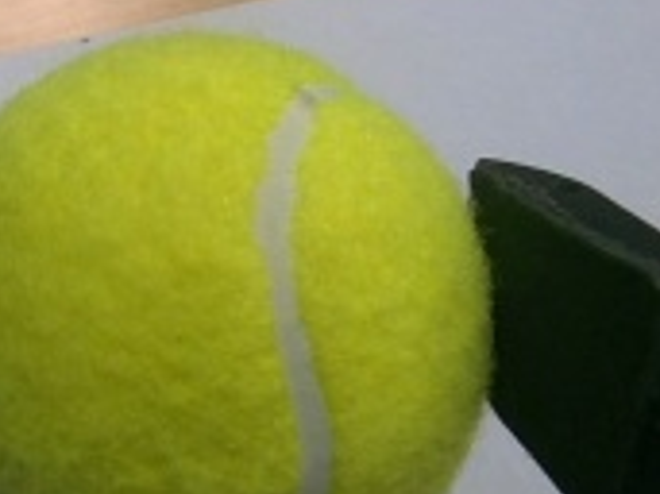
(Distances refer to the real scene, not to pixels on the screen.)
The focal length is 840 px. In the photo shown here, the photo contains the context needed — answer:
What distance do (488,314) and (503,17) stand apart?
0.29 metres

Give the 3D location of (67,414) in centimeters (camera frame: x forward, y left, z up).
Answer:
(8.1, 2.6, -1.7)

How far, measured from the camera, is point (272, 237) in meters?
0.08

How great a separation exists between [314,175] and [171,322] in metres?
0.02

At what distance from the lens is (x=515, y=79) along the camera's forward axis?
35.0 centimetres

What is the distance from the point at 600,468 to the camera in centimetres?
9.2

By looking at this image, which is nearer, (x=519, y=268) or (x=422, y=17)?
(x=519, y=268)

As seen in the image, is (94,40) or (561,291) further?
(94,40)

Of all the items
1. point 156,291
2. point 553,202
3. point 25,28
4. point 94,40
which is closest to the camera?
point 156,291

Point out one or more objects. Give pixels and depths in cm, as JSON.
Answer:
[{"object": "yellow tennis ball", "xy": [198, 326], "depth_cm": 8.0}]

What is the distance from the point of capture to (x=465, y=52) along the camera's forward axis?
35.4 centimetres

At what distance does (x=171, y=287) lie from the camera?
3.13 inches

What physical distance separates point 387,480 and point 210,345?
25 mm

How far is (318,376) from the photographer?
84mm

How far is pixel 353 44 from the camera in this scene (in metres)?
0.34

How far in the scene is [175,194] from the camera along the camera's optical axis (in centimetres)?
8.2

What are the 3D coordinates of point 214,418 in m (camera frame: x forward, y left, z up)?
(0.081, 0.011, -0.017)

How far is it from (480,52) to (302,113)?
0.913 feet
